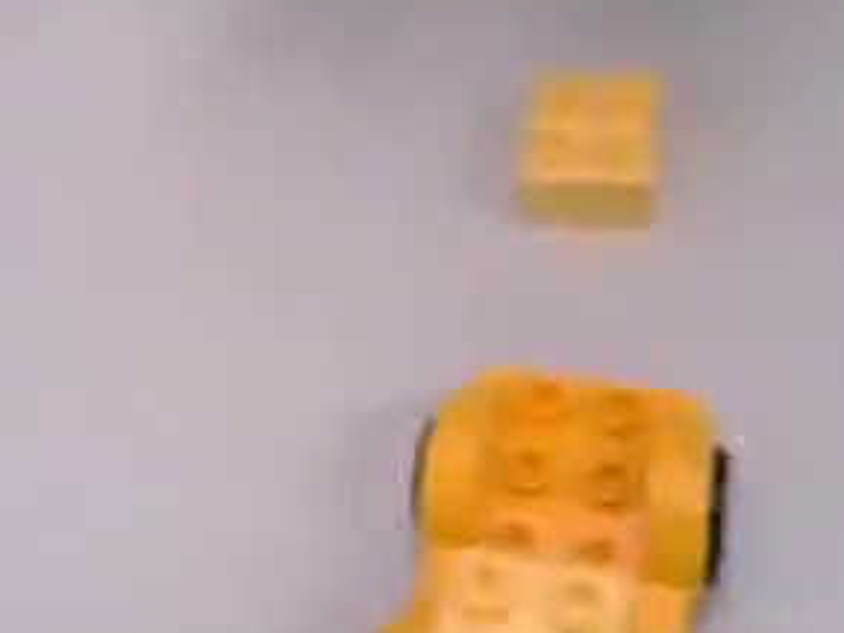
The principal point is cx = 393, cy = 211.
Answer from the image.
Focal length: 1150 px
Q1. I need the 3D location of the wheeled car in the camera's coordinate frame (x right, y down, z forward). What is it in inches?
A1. (1.1, 2.8, 7.6)

